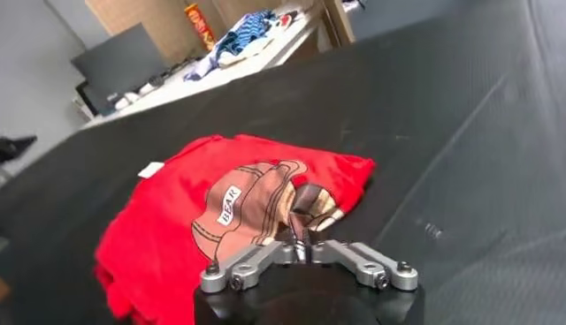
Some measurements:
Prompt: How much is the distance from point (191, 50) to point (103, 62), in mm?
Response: Around 607 millimetres.

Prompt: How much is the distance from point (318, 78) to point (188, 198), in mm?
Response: Around 312 millimetres.

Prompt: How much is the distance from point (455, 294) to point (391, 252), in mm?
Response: Around 43 millimetres.

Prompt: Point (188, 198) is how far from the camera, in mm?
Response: 252 millimetres or so.

